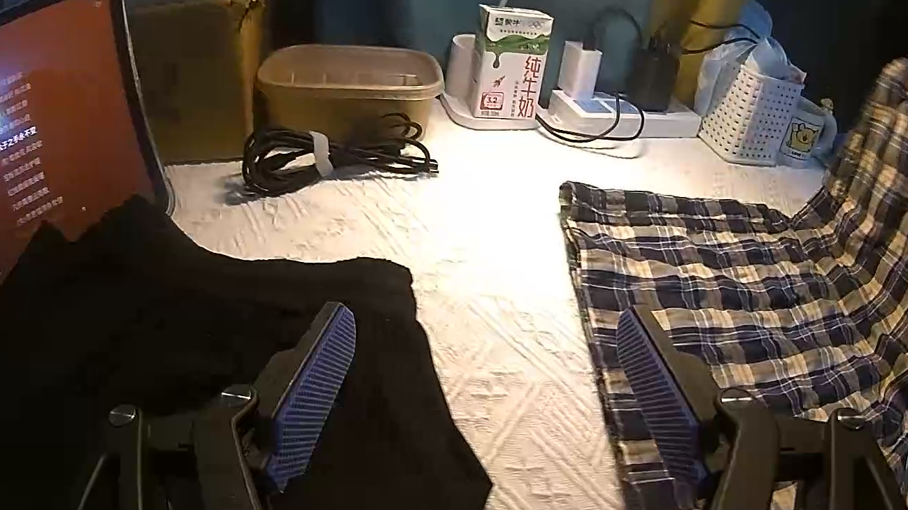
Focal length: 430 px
The white basket at pixel x=748, y=114 is placed, relative to the tan container at pixel x=349, y=82, to the right in this shot.
The photo shows the tan container at pixel x=349, y=82, relative to the mug, on the left.
Toward the power strip, the black garment at pixel x=209, y=353 must move in the image in this vertical direction: up.
With respect to the milk carton at pixel x=514, y=61, the white basket at pixel x=748, y=114 is positioned to the right in the frame.
toward the black garment at pixel x=209, y=353, the camera-relative depth direction for the power strip: closer
The way the tan container at pixel x=349, y=82 must go, vertically in the frame, to land at the black garment at pixel x=209, y=353 is down.
